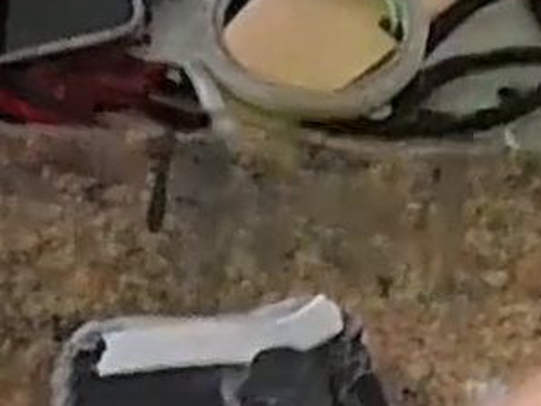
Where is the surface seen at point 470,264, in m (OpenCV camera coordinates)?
(0.070, 0.022, 0.407)

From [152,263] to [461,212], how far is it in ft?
0.37

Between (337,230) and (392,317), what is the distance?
0.131ft

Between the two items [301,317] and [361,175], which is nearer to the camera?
[301,317]

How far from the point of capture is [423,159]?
1.418 feet

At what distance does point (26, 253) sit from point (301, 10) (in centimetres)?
15.9

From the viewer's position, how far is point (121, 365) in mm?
339

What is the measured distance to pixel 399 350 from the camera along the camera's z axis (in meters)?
0.39

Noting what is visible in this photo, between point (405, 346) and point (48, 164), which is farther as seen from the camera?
point (48, 164)

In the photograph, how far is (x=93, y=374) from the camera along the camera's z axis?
1.104ft

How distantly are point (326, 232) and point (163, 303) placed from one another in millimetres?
63

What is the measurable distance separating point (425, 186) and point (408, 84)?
6.5 centimetres

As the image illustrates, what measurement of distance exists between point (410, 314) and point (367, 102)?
10.7 cm

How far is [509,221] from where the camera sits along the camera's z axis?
1.364 feet

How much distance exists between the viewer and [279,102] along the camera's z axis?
0.46m

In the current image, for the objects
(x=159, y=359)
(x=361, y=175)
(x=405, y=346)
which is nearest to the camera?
(x=159, y=359)

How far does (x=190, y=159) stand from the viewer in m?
0.44

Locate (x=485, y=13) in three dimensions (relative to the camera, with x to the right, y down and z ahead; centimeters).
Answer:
(9.2, -8.1, 50.5)

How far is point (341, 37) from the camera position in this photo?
489 mm

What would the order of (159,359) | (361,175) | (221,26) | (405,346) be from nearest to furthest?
(159,359) < (405,346) < (361,175) < (221,26)

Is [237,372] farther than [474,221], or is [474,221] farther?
[474,221]

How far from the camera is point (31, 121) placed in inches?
18.11

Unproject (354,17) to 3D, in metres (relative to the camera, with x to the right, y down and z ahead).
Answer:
(0.035, -0.077, 0.496)
